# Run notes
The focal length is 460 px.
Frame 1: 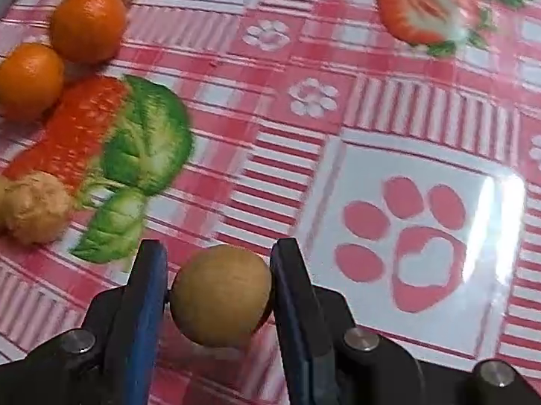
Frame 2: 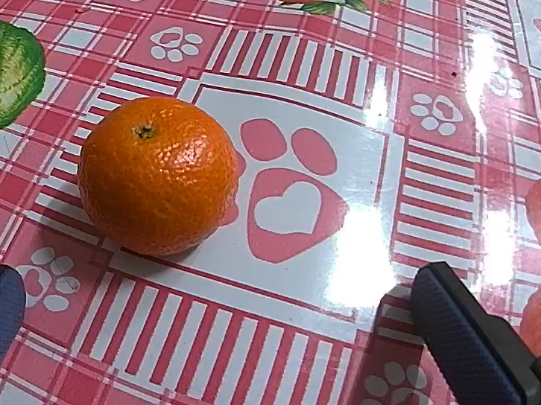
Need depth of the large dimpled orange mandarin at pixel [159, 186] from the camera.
3.8 in

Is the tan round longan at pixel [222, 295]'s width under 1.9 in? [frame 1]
yes

